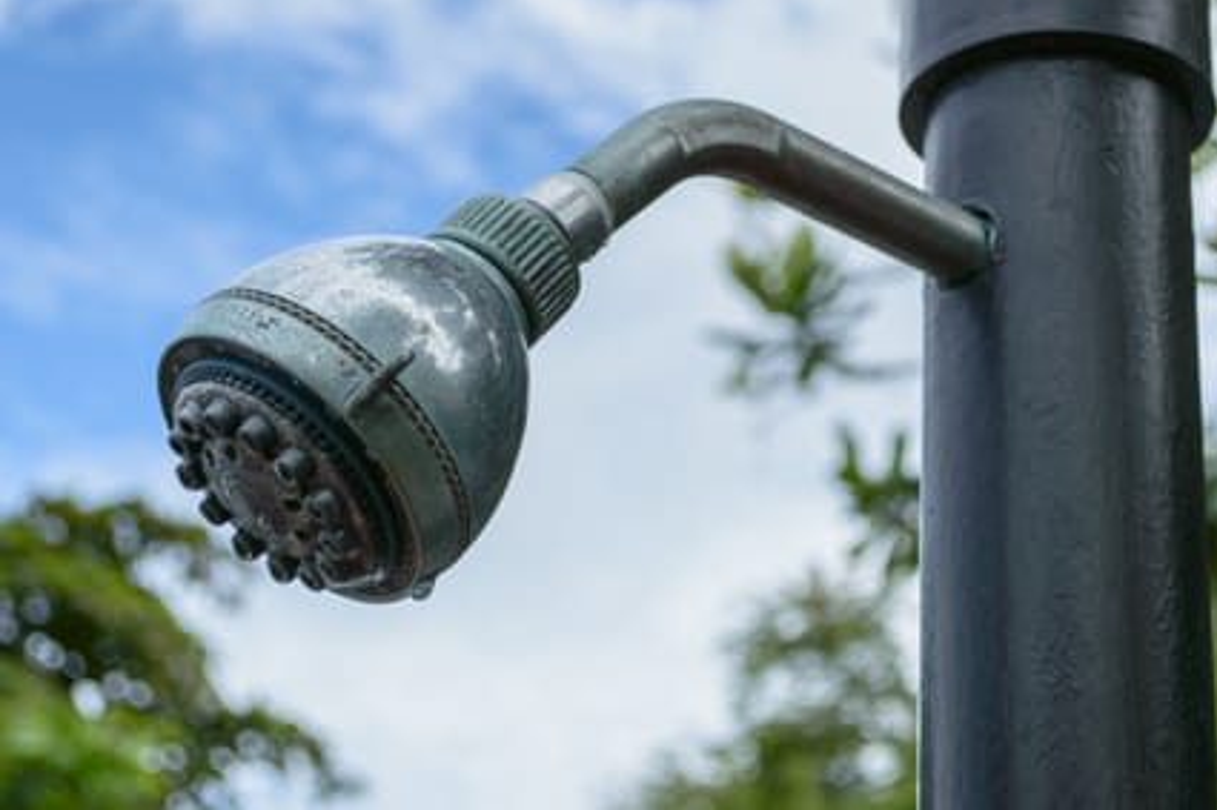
**please estimate depth for the curved metal pipe at x=763, y=170
Report lengths in inches. Format: JSON**
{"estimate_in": 33.3}

**I'm about to grab the curved metal pipe at x=763, y=170. How wide is it in inches? Format: JSON**
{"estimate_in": 0.8}

